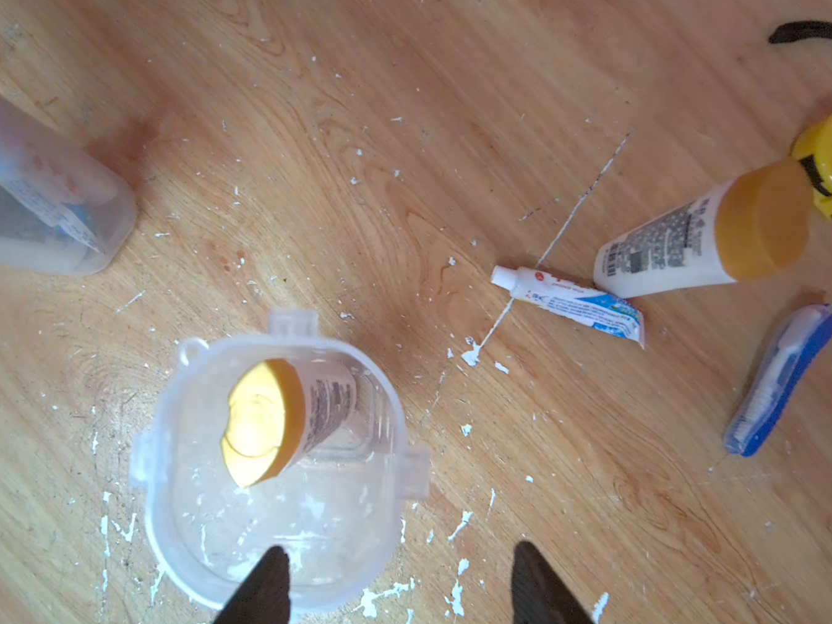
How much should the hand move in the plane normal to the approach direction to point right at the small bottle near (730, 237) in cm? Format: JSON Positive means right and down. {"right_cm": 13.0, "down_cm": -4.5}
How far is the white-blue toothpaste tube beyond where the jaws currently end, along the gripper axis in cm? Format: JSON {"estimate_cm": 17.3}
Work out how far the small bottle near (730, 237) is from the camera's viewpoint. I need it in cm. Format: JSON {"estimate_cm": 16.6}
